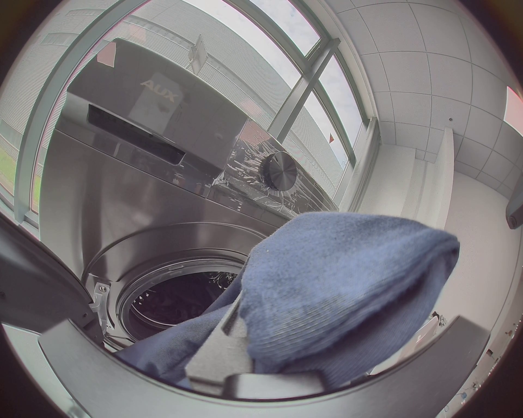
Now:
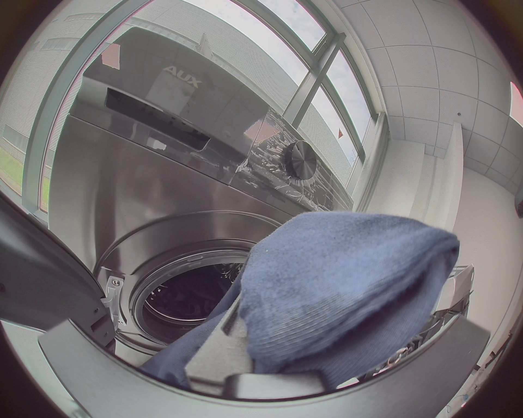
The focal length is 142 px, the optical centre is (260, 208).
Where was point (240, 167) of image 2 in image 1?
[217, 180]
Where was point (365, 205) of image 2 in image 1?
[355, 208]
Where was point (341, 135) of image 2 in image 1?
[332, 139]
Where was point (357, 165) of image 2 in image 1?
[348, 169]
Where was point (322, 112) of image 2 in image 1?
[314, 116]
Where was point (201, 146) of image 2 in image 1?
[178, 160]
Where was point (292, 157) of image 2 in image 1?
[271, 168]
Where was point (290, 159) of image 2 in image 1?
[268, 171]
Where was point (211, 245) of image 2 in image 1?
[192, 254]
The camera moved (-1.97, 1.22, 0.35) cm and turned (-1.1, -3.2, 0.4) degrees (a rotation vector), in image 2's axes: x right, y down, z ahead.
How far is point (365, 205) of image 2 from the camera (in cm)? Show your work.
Match in image 1: (355, 208)
Lens distortion: too large to triangulate
Depth by eye ≈ 191.8 cm
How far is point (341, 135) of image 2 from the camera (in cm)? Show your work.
Match in image 1: (332, 139)
Lens distortion: too large to triangulate
Depth by eye ≈ 144.1 cm
